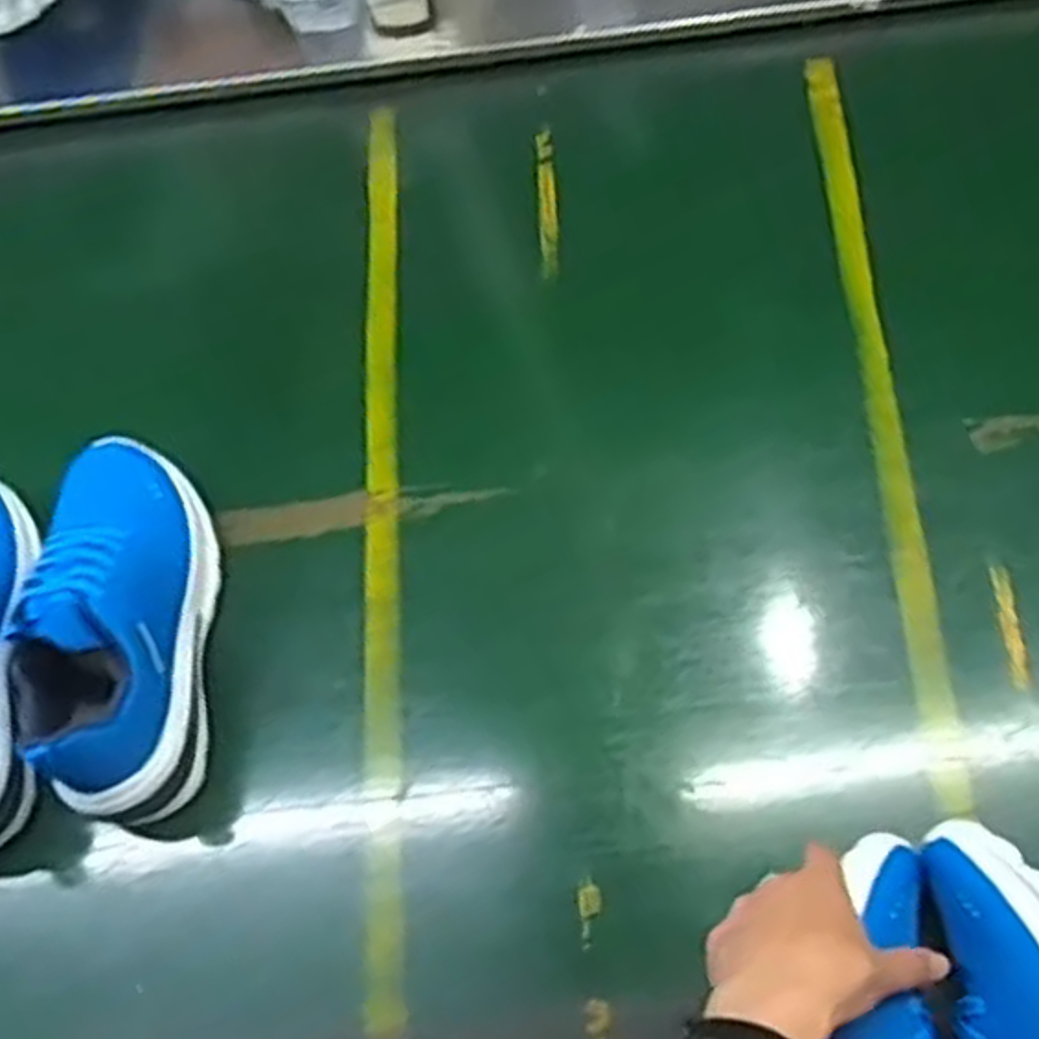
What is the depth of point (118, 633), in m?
0.692
